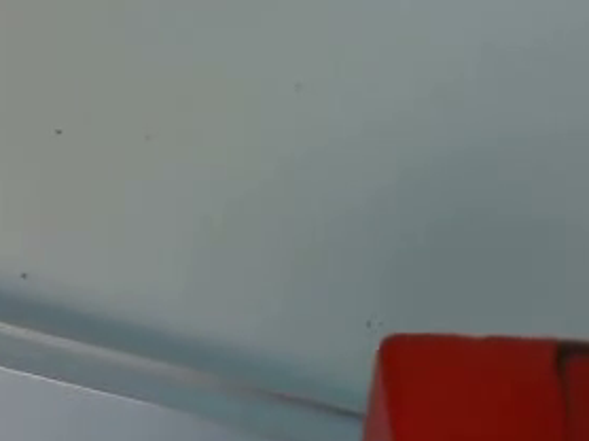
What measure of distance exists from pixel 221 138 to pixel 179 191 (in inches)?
1.10

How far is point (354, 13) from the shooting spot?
0.420 meters

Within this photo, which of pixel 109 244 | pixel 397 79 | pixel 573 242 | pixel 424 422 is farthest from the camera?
pixel 397 79

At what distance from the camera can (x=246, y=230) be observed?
1.051 feet

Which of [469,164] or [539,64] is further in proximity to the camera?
[539,64]

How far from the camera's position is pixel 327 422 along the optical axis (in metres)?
0.270

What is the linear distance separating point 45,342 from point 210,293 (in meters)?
0.046

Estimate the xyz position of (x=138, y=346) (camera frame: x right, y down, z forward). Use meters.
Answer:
(-0.034, 0.027, 0.280)

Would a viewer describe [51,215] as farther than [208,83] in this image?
No

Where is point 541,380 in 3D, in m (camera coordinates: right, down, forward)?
(0.023, 0.015, 0.126)

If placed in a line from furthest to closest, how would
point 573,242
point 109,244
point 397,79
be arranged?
point 397,79, point 573,242, point 109,244

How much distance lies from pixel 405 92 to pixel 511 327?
100mm

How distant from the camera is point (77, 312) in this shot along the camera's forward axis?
0.930 feet

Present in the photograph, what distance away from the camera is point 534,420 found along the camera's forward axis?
12.1cm

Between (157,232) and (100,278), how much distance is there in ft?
0.077

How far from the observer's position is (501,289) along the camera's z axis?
32.4 cm

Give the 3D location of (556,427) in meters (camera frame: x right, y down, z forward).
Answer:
(0.023, 0.019, 0.120)

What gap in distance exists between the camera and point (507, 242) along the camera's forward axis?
34.0cm

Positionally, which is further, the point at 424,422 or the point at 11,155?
the point at 11,155

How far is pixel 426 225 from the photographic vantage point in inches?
13.30

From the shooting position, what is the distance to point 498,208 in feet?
1.151

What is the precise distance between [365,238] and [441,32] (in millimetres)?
117

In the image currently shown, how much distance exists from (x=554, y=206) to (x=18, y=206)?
0.144 metres
